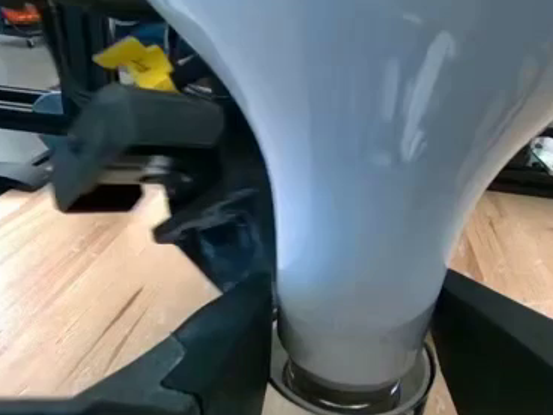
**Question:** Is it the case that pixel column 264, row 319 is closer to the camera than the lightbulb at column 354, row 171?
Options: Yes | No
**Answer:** No

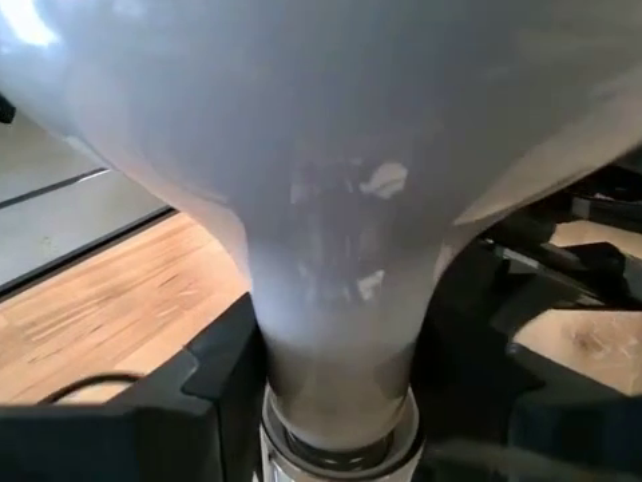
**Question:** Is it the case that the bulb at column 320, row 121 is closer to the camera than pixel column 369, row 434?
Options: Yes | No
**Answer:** Yes

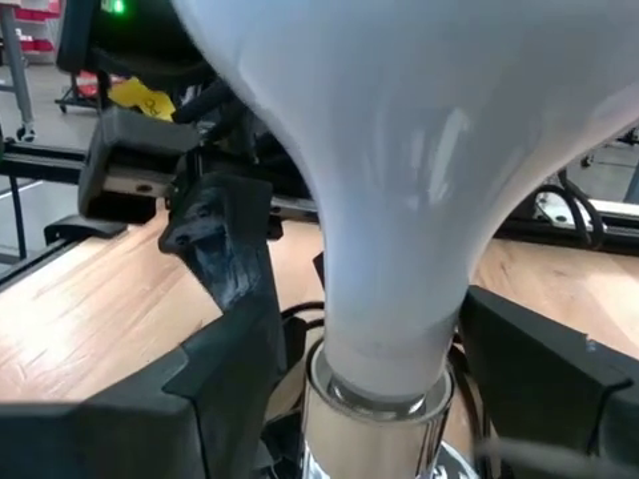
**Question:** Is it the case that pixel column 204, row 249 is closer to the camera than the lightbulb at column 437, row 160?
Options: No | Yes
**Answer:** No

